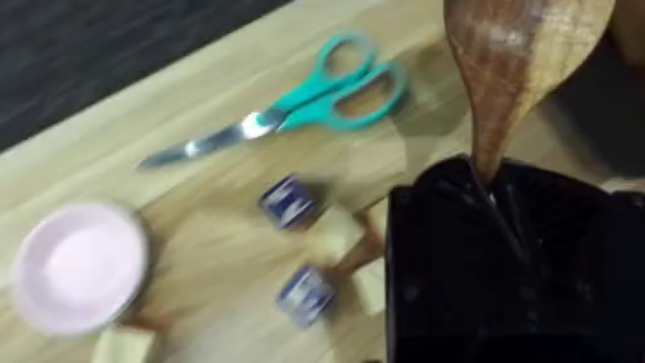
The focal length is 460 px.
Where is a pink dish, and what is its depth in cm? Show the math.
Position in the image: (80, 268)
Edges: (12, 268), (148, 268)
Apparent size = 148 - 12 = 136 px
Actual size: about 8.5 cm
Depth = focal length * actual size / apparent size = 460 * 8.5 / 136 = 28.8 cm
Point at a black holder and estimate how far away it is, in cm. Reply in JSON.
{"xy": [636, 97], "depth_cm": 27.5}
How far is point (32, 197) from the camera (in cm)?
32.7
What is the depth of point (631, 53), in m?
0.260
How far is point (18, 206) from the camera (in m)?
0.324
